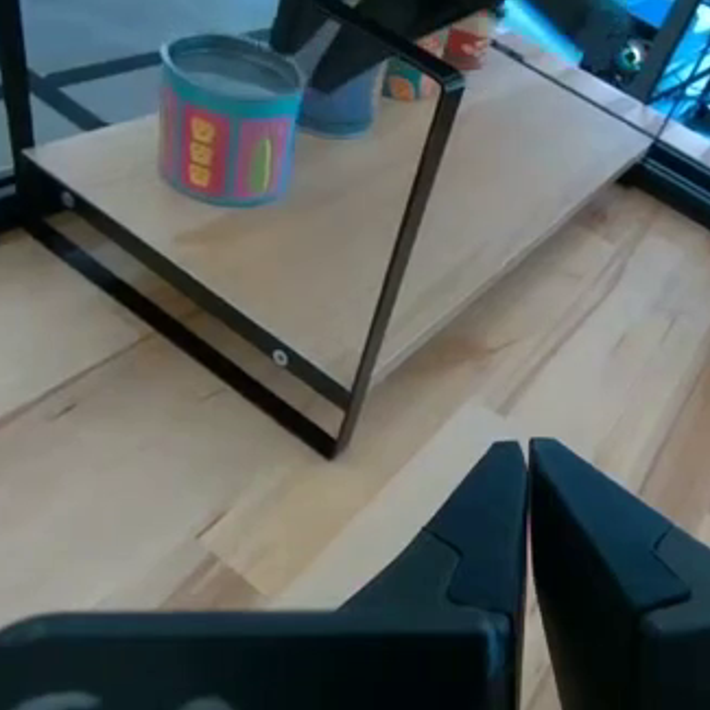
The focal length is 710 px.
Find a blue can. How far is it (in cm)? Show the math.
Location: (230, 116)
Edges: (231, 36), (231, 206)
Size in pixels = 206 - 36 = 170 px
Physical size ≈ 8.2 cm
Distance from the camera = focal length * physical size / size in pixels = 710 * 8.2 / 170 = 34.2 cm
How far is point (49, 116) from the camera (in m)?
1.827
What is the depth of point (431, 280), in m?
0.355
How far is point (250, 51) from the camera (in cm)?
34.1
